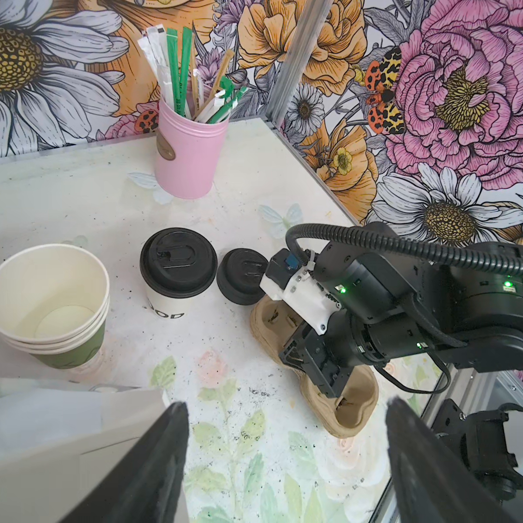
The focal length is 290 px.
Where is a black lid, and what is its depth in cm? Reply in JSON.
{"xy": [179, 260], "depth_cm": 34.6}
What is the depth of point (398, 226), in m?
0.731
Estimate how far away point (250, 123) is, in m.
0.754
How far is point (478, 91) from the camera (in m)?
0.527
